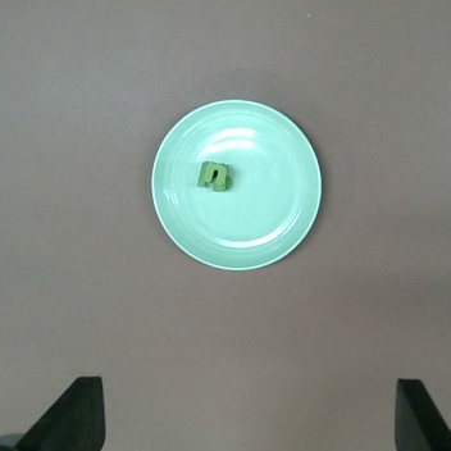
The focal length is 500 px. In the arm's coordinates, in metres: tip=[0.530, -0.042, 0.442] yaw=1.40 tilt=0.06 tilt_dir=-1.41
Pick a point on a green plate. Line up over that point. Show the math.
Green plate: pixel (277, 226)
Spot straight below the gripper: (292, 232)
Offset right in the picture ≈ -0.018 m
Offset up in the picture ≈ 0.007 m
Picture right, in the arm's axes = (cos(yaw), sin(yaw)) = (cos(1.40), sin(1.40)) = (0.170, 0.985)
Picture up, in the arm's axes = (-sin(yaw), cos(yaw)) = (-0.985, 0.170)
Move = offset right × picture right + offset up × picture up = -0.018 × (0.170, 0.985) + 0.007 × (-0.985, 0.170) = (-0.010, -0.017) m
New position = tip + move = (0.530, -0.042) + (-0.010, -0.017) = (0.520, -0.059) m
Distance to move = √((-0.010)² + (-0.017)²) = 0.01972 m
Lined up before the move (within 0.02 m)? 0.01972 < 0.02, so yes
